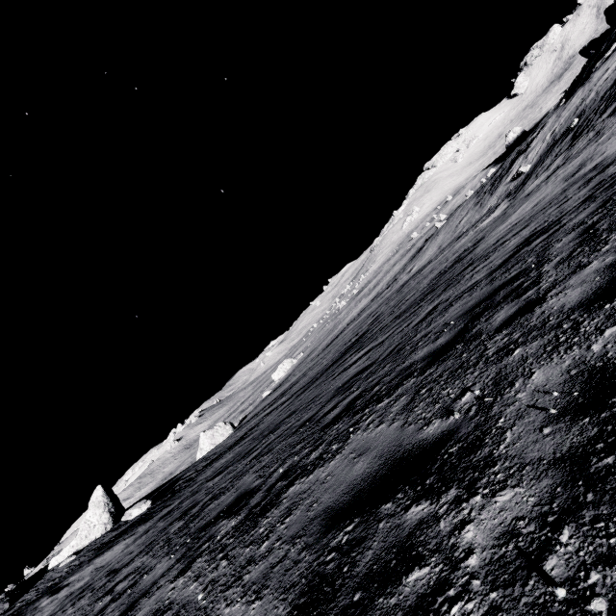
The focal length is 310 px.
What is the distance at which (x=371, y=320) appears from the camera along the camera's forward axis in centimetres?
2422

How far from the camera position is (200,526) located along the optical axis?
5.62 metres

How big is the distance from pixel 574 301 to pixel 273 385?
212ft

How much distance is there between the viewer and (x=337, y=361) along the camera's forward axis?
53.6 feet

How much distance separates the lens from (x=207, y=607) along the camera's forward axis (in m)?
2.71

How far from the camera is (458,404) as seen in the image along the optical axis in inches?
101

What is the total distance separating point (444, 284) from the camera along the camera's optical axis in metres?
11.5

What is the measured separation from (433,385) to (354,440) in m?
1.14

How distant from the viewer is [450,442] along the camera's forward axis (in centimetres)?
219

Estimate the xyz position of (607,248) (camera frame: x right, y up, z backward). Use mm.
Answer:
(3181, 628, -3268)

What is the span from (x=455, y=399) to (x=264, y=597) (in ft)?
6.90

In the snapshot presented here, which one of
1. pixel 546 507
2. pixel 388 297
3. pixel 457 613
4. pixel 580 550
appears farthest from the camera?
pixel 388 297

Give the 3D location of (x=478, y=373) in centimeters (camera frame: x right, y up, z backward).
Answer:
(155, -60, -280)

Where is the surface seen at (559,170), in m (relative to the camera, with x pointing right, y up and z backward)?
(12.42, 6.77, -15.20)

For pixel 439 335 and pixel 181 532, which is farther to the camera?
pixel 181 532

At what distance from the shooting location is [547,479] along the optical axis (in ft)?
4.55

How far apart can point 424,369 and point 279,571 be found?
281cm

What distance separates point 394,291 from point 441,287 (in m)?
24.4

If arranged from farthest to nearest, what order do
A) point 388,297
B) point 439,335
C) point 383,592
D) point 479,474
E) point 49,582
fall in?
point 388,297 → point 49,582 → point 439,335 → point 479,474 → point 383,592

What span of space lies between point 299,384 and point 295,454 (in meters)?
17.9

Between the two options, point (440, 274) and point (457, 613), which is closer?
point (457, 613)

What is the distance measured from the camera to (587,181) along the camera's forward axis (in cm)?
962

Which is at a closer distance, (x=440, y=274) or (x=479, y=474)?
(x=479, y=474)
